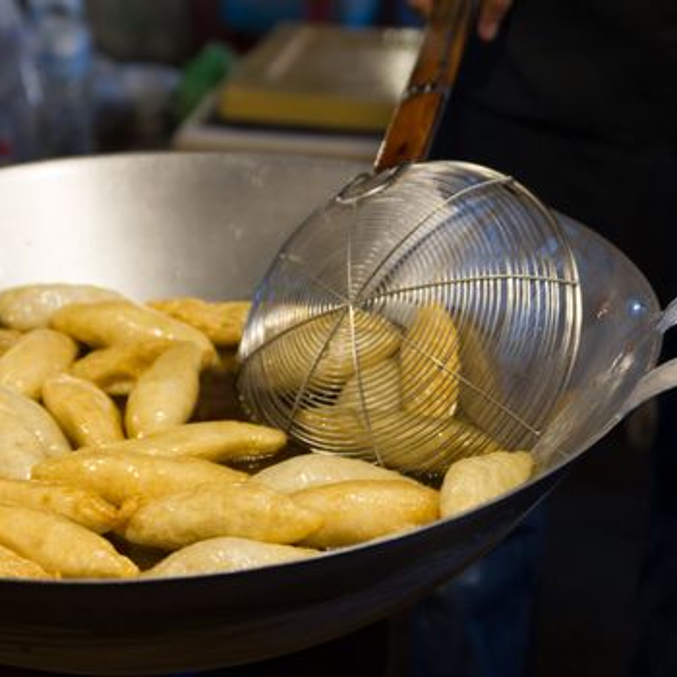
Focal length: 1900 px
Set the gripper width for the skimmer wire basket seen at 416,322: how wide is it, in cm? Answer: ~21.0 cm.
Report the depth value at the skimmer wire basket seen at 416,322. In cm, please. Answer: ~111.0 cm.
